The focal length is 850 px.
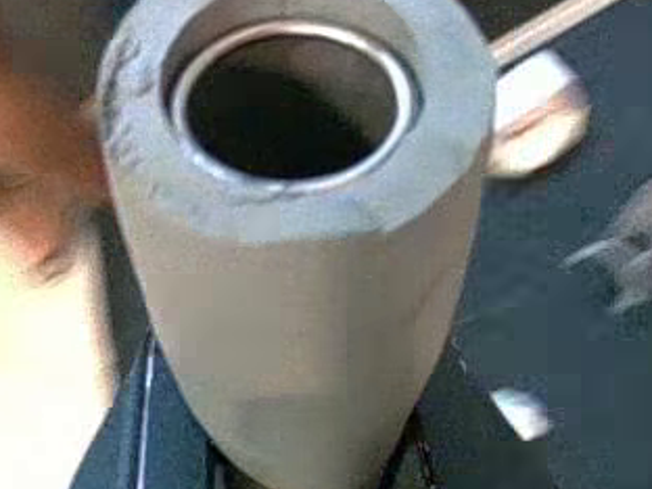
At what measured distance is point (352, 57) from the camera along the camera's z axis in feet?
0.222

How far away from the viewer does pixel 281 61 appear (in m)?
0.069

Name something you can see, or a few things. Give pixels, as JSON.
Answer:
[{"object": "long grey metal broom handle", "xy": [295, 230]}]

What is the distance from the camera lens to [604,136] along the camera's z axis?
0.867m

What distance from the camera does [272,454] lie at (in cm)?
7.2

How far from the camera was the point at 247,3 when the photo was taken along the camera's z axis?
66mm

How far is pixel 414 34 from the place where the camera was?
6.5 cm

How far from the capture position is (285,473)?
76mm

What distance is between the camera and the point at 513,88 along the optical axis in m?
0.903
